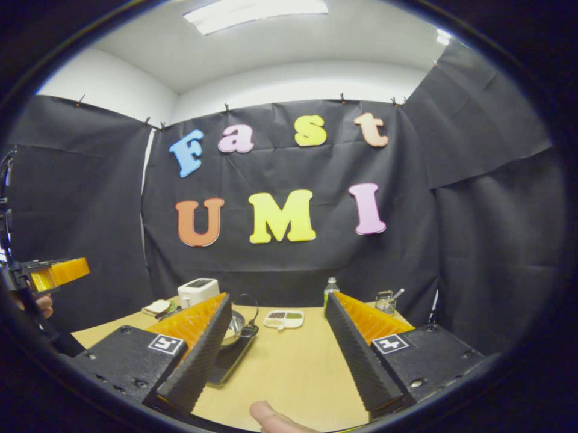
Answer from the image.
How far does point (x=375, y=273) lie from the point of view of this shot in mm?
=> 939mm
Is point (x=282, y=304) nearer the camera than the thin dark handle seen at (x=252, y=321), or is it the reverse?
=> the thin dark handle seen at (x=252, y=321)
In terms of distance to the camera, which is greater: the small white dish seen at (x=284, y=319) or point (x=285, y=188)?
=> point (x=285, y=188)
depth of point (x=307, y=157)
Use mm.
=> 1099mm
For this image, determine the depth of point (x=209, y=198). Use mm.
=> 1076mm
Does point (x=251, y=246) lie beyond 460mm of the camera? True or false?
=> true
